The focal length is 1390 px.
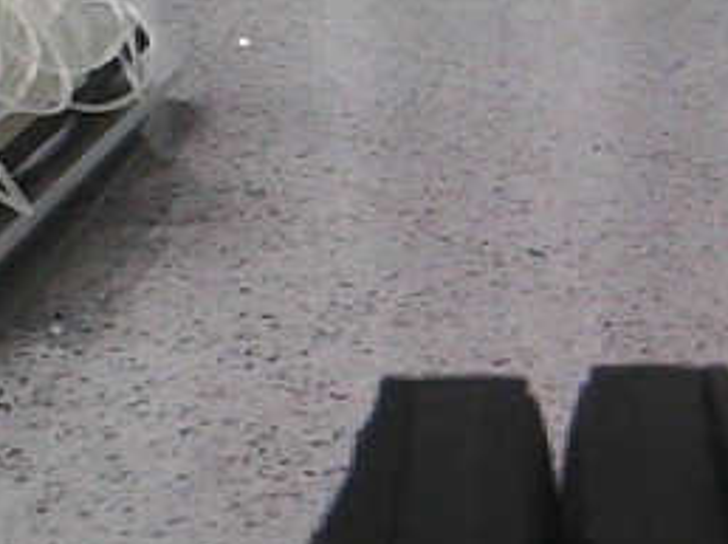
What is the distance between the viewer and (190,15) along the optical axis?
553 millimetres

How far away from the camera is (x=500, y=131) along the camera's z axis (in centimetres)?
43.9

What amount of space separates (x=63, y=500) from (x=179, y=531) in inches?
1.03

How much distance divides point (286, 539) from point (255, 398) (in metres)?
0.049

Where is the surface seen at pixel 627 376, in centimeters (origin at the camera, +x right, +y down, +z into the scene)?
(2.0, 0.8, 10.7)

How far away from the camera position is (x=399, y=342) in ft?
1.082

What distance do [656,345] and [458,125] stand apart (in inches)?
5.63

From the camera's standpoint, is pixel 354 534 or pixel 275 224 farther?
pixel 275 224

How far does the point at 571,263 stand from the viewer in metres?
0.360

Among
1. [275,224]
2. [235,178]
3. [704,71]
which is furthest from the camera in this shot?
[704,71]

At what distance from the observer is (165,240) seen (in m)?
0.382

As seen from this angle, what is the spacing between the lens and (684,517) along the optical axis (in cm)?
8.9

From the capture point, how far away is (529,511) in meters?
0.089

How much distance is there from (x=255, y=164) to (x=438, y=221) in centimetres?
6.7

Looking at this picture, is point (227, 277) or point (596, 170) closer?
point (227, 277)

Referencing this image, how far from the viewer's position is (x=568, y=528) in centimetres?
9.3

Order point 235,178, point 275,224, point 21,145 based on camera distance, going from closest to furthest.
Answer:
point 21,145, point 275,224, point 235,178

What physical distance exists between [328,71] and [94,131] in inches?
4.62

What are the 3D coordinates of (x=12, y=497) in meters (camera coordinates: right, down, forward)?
(-0.067, 0.043, 0.287)

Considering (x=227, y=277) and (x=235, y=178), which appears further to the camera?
(x=235, y=178)

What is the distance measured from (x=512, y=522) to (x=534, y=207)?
30.6 cm

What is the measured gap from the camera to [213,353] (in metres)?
0.330

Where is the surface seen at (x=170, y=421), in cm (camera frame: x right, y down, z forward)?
(-4.0, 3.1, 30.7)
